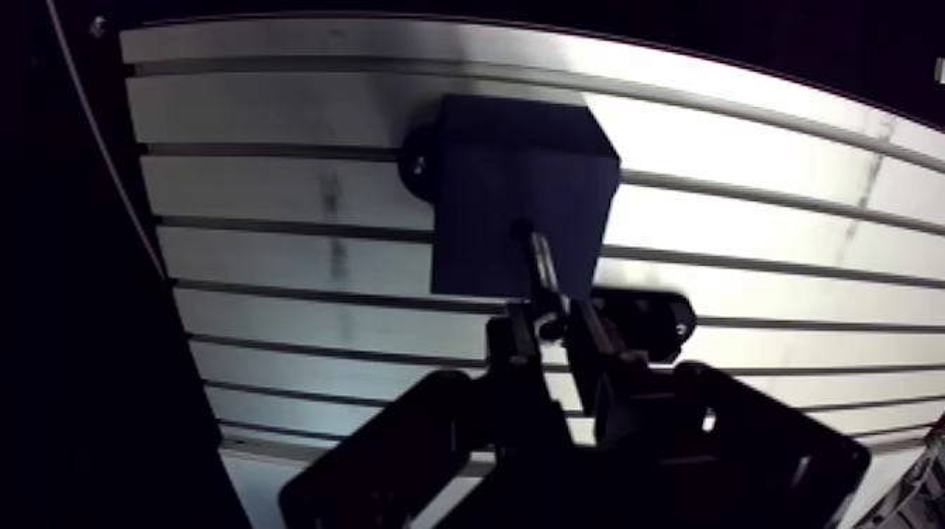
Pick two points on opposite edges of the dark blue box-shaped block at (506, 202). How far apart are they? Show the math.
Real size ≈ 9.5 cm
Edges: (501, 296), (513, 100)
Size in pixels = √((513 - 501)² + (296 - 100)²) = 196 px
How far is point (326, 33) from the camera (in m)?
0.245
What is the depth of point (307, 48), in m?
0.249
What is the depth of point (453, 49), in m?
0.250
